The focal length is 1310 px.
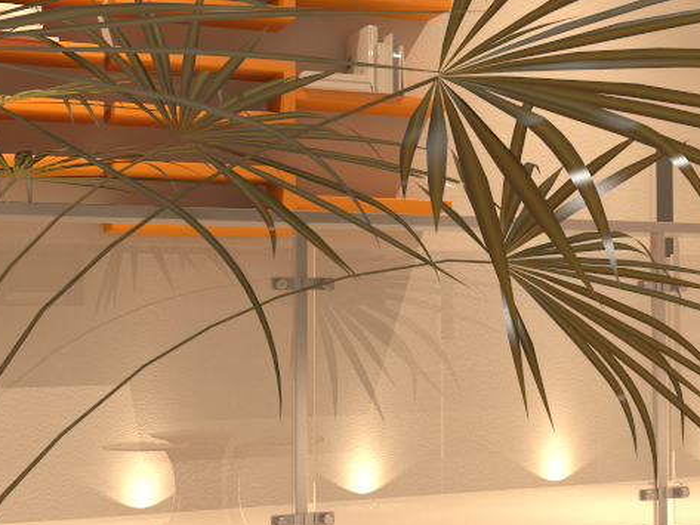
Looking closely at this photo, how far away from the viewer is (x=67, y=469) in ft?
9.66

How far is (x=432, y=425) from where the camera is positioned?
3.22 metres

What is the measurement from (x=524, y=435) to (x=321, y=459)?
1.76 feet

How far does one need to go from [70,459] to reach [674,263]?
5.33 feet

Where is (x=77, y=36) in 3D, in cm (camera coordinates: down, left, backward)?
(-74, 88, -442)

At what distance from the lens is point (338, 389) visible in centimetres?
315

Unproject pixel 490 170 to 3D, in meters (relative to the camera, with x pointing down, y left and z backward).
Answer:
(-0.34, -0.52, -4.88)

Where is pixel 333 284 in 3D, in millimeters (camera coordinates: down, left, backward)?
(53, 37, -3157)

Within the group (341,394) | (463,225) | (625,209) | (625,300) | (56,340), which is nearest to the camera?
(463,225)

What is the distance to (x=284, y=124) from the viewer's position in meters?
2.98

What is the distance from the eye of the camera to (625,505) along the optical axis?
3.39 m

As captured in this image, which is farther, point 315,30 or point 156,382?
point 315,30

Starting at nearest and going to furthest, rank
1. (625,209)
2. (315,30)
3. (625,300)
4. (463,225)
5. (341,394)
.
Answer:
1. (463,225)
2. (341,394)
3. (625,300)
4. (315,30)
5. (625,209)

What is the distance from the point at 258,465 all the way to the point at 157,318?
41cm

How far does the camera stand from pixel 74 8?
1.13 metres

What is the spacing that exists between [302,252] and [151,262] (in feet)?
1.18

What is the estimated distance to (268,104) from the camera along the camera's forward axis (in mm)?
4585

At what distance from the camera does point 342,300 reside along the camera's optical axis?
10.4ft

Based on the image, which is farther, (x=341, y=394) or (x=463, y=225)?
(x=341, y=394)

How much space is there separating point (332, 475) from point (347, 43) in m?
2.01

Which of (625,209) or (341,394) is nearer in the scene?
(341,394)

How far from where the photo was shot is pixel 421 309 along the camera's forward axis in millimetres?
3227

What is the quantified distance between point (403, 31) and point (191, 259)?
2.00 meters
